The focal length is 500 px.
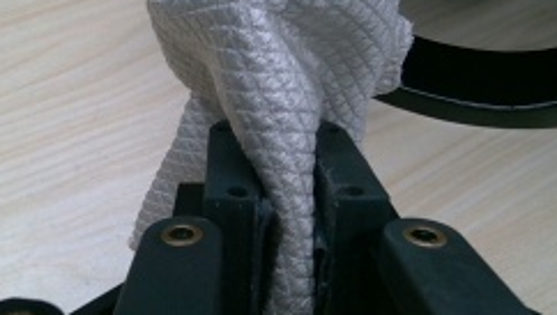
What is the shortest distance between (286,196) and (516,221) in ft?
0.546

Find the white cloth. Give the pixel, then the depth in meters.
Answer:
[277,5], 0.087 meters

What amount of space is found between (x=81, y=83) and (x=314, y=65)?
180 millimetres

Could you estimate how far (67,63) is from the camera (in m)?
0.248

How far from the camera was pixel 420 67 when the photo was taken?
9.70 inches

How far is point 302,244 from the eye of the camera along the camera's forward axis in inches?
3.33

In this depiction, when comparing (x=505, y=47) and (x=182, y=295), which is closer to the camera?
(x=182, y=295)

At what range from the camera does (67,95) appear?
23.7cm

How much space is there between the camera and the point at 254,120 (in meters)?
0.087

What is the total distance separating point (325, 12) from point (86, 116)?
17.3cm

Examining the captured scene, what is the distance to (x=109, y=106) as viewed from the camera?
0.235m

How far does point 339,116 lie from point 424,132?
0.139 metres

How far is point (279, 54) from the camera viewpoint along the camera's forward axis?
8.7cm

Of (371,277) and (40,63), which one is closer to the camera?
(371,277)

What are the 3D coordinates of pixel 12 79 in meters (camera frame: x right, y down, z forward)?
(-0.136, -0.040, 0.240)

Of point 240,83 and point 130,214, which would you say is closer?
point 240,83

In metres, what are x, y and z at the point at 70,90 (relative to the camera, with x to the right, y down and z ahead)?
(-0.104, -0.033, 0.238)

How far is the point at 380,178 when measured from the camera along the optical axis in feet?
0.740
